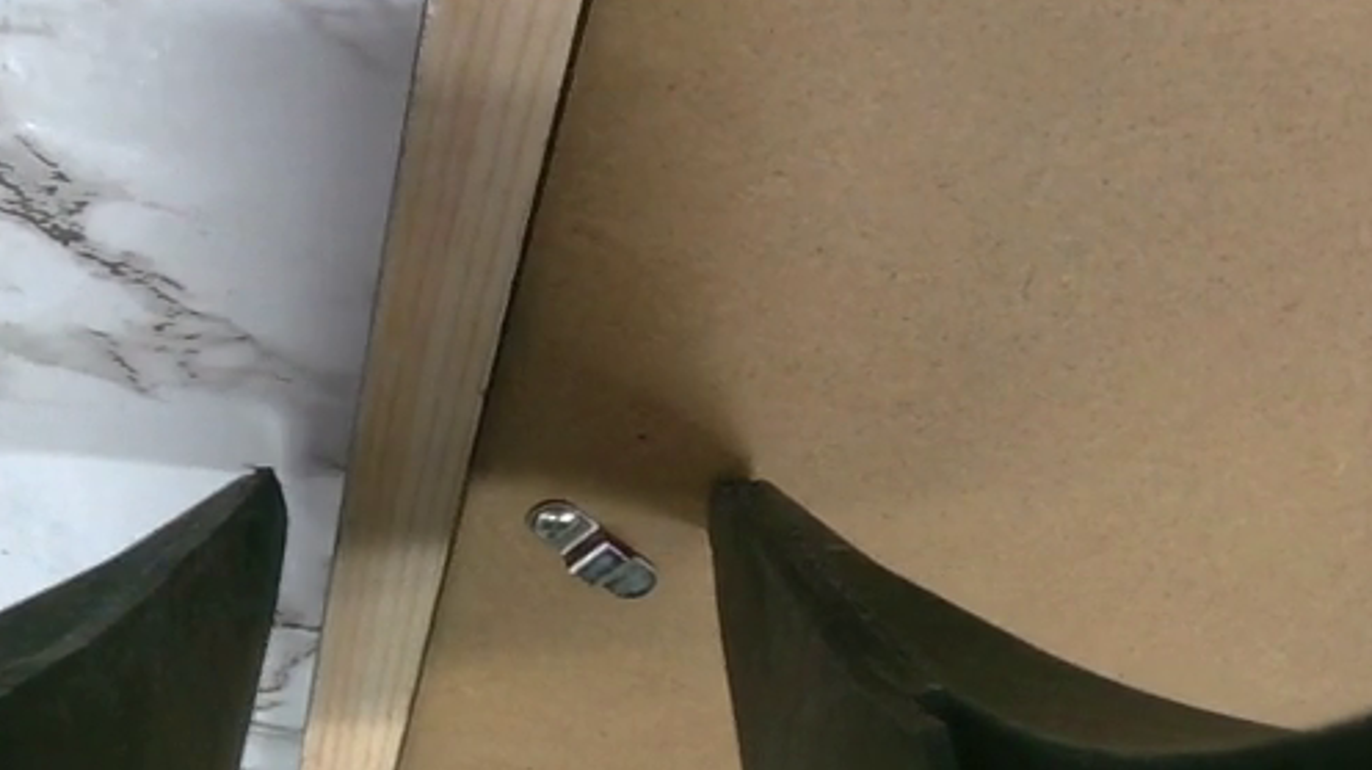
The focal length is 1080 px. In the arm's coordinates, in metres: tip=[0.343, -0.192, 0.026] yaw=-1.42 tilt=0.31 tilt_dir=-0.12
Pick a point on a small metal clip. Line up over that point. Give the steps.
Small metal clip: at (594, 556)
Going straight down, the gripper lands at: (501, 464)
Gap right in the image ≈ 0.013 m
Gap up in the image ≈ -0.018 m
Image right, in the arm's axes = (cos(yaw), sin(yaw)) = (cos(-1.42), sin(-1.42)) = (0.150, -0.989)
Image up, in the arm's axes = (-sin(yaw), cos(yaw)) = (0.989, 0.150)
Move = gap right × image right + gap up × image up = 0.013 × (0.150, -0.989) + (-0.018) × (0.989, 0.150) = (-0.016, -0.016) m
New position = tip + move = (0.343, -0.192) + (-0.016, -0.016) = (0.327, -0.208) m
Distance to move = √((-0.016)² + (-0.016)²) = 0.023 m
Already lined up (within 0.02 m)? 0.023 ≥ 0.02, so no
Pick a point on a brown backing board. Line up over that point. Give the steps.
Brown backing board: at (989, 183)
Going straight down, the gripper lands at: (501, 464)
Gap right in the image ≈ 0.063 m
Gap up in the image ≈ 0.041 m
Image right, in the arm's axes = (cos(yaw), sin(yaw)) = (cos(-1.42), sin(-1.42)) = (0.150, -0.989)
Image up, in the arm's axes = (-sin(yaw), cos(yaw)) = (0.989, 0.150)
Move = gap right × image right + gap up × image up = 0.063 × (0.150, -0.989) + 0.041 × (0.989, 0.150) = (0.050, -0.056) m
New position = tip + move = (0.343, -0.192) + (0.050, -0.056) = (0.393, -0.248) m
Distance to move = √(0.050² + (-0.056)²) = 0.075 m
Already lined up (within 0.02 m)? 0.075 ≥ 0.02, so no
